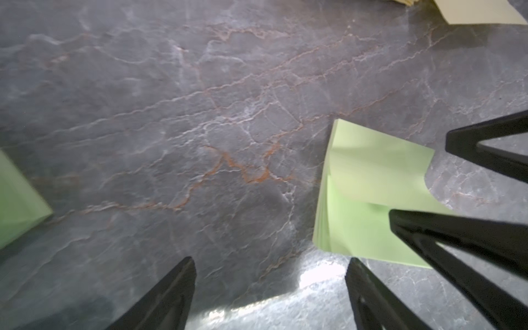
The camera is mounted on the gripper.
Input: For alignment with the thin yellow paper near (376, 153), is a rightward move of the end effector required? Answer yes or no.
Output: Yes
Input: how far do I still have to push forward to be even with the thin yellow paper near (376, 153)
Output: 2.2 inches
